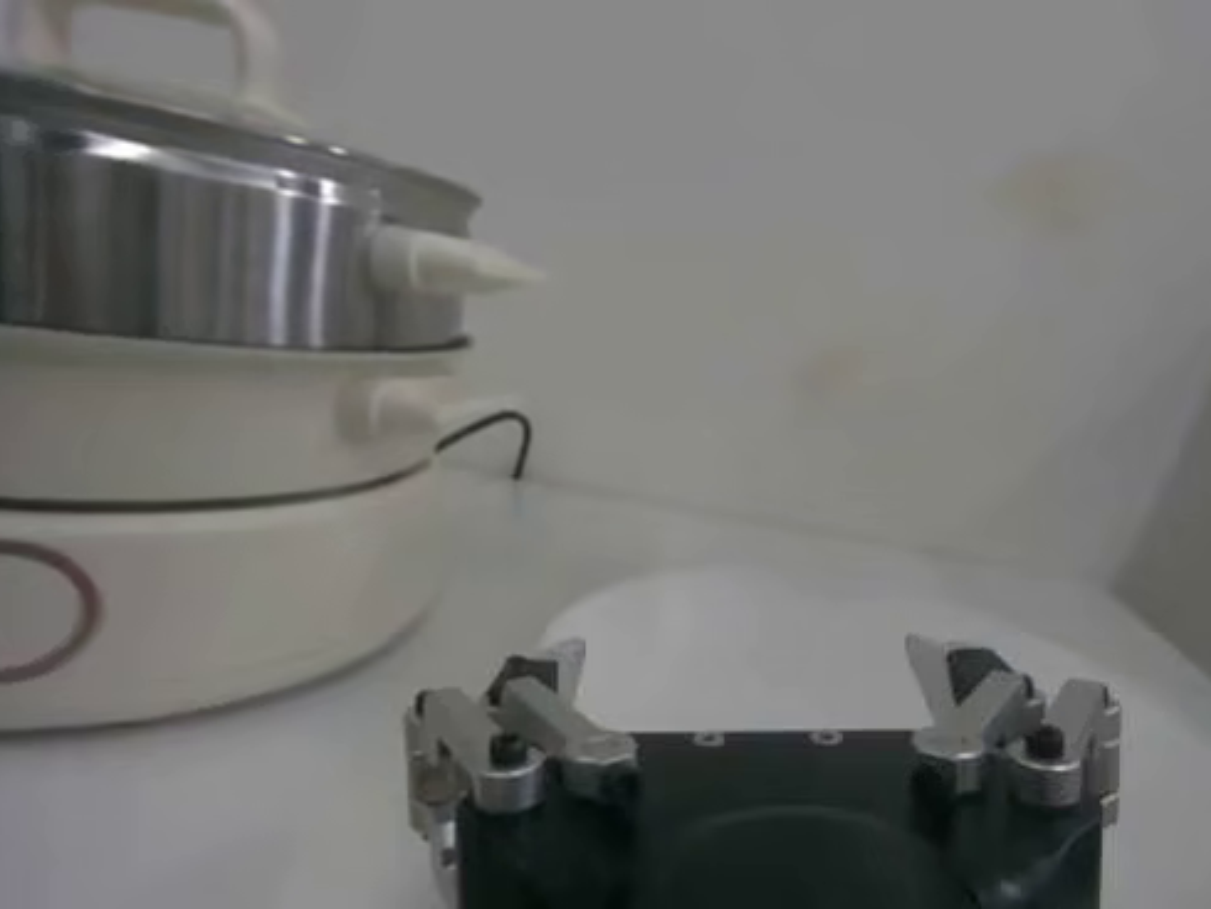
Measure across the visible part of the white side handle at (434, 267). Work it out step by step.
True size ≈ 6.8 cm
Edges: (371, 256), (529, 284)
Size in pixels = √((529 - 371)² + (284 - 256)²) = 160 px
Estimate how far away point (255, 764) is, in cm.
30.2
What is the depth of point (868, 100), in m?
0.659
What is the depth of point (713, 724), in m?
0.367
